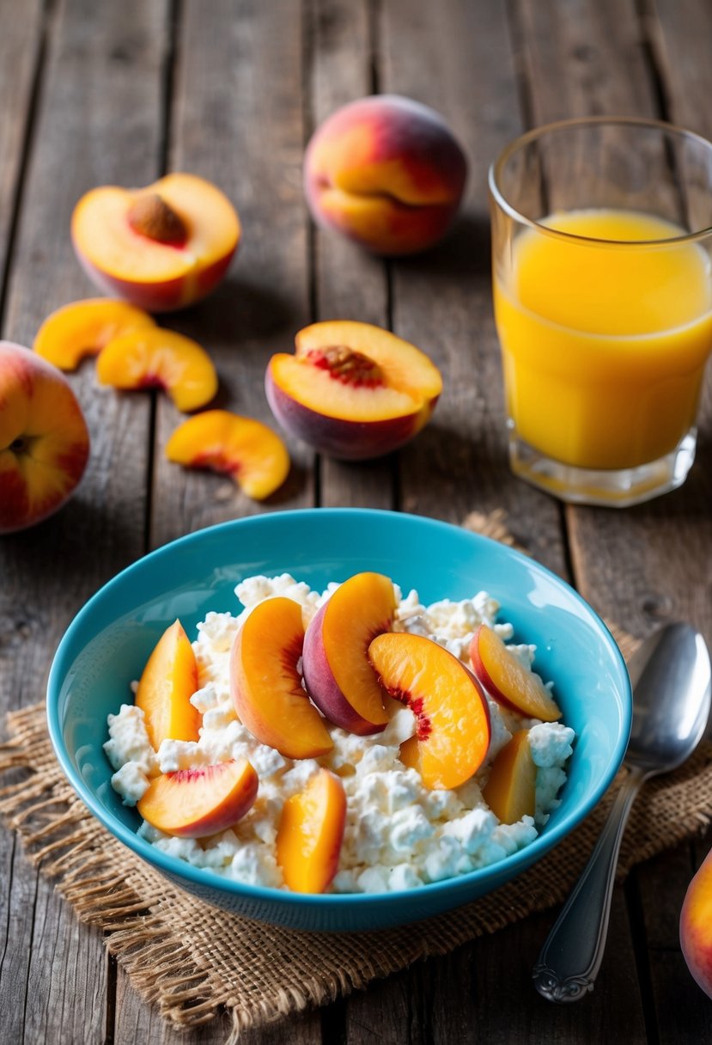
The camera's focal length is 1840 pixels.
[request] From this photo, how wide is the whole peach near column 386, row 174? Report lengths in m.
[reply] I'd put it at 0.071 m.
[request] Length of the cottage cheese? Report lengths in m.
[reply] 0.135 m end to end.
[request] will need to grip the bowl near column 319, row 562, how wide is it
Report lengths in m.
[reply] It's about 0.188 m across.
[request] From end to end, how long is the bowl rim near column 331, row 896? Report lengths in m.
[reply] Somewhere around 0.165 m.
[request] Please tell me the depth of the metal spoon as seen from the camera. Report lengths in m.
[reply] Somewhere near 0.609 m.
[request] In terms of distance to the camera, which is greater: the bowl near column 319, row 562 or the whole peach near column 386, row 174?
[reply] The whole peach is the farther one.
